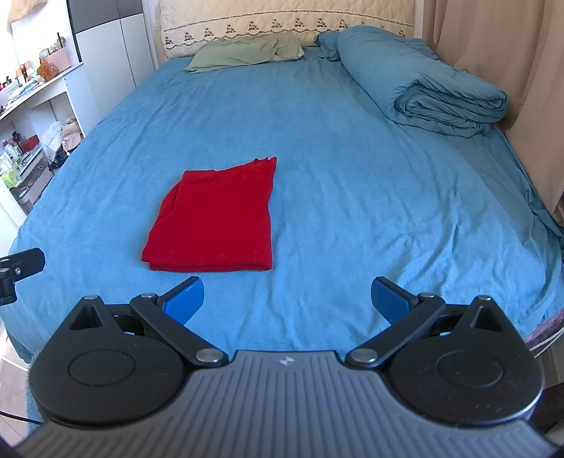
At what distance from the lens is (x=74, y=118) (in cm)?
89.7

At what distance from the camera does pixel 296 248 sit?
519 mm

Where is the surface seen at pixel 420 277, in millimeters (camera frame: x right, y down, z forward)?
(251, 92, 445)

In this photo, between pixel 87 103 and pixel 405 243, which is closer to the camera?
pixel 405 243

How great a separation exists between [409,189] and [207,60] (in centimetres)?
141.4

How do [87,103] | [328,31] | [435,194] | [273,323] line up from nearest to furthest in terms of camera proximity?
[273,323] → [435,194] → [87,103] → [328,31]

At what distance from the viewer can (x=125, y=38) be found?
114.2cm

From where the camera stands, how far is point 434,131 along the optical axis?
740 mm

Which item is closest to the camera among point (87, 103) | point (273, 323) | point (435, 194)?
point (273, 323)

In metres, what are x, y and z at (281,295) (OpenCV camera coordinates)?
(-0.009, 0.117, 0.449)

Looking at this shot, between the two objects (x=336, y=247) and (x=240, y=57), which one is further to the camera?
(x=240, y=57)

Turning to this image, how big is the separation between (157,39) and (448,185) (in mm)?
2085

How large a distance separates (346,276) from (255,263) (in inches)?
6.72

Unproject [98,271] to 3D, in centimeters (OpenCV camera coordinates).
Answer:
(-44.2, 10.2, 49.4)

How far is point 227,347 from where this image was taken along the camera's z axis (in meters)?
0.388

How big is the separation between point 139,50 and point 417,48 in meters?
1.810

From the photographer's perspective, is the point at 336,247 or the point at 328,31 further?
the point at 328,31

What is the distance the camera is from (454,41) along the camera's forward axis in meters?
0.875

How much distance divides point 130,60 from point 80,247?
148.6cm

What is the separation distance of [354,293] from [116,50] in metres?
1.828

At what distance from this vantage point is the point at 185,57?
1.497 metres

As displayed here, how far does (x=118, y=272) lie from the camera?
0.492 m

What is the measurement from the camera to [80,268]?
499 millimetres
